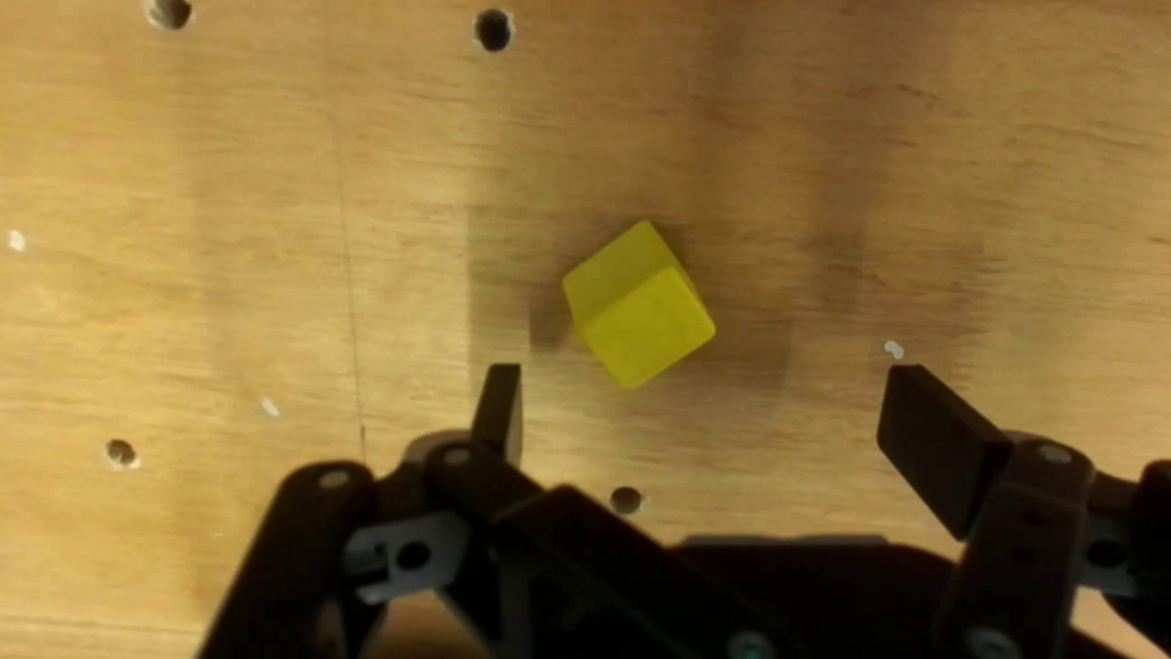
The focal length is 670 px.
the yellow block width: 0.029 meters.
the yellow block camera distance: 0.157 meters.
